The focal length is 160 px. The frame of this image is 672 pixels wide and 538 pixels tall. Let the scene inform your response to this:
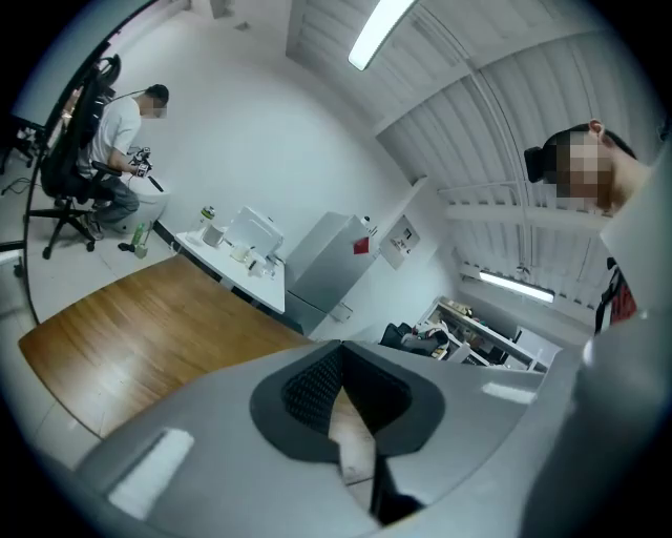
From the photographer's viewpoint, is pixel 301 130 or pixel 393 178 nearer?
pixel 301 130

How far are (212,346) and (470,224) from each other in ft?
10.27

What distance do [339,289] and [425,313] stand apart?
211.4 centimetres

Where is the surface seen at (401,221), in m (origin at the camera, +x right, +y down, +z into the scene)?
(0.846, -0.611, 1.964)

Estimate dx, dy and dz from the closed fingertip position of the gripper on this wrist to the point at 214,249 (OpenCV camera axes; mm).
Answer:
(-641, -146, 589)

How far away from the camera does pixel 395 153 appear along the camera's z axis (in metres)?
1.84

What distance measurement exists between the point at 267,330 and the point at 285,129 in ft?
6.49

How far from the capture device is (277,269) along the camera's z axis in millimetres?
1246

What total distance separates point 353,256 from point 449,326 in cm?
271.4

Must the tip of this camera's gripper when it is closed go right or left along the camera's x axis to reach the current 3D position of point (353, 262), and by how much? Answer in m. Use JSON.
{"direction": "right", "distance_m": 0.139}

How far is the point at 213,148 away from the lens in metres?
1.20

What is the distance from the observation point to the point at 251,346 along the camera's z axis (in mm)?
441

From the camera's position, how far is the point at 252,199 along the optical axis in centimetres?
149.4

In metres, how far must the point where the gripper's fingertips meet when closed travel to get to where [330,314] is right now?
1.90

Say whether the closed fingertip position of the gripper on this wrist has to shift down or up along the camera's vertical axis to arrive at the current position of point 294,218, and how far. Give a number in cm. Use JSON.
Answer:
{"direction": "up", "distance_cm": 59.9}

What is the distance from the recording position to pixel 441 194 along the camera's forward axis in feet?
6.80

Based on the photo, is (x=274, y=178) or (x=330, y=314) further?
(x=330, y=314)

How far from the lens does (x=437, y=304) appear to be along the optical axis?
8.825ft

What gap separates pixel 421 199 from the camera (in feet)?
6.51

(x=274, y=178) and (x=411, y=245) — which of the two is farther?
(x=411, y=245)

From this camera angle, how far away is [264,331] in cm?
55.0

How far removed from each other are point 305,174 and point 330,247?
95.5 cm

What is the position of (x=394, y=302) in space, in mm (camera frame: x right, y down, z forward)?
(851, 519, 2271)

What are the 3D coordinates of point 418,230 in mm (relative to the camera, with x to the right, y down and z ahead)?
(1154, -526, 2088)

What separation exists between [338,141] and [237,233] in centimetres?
160.4
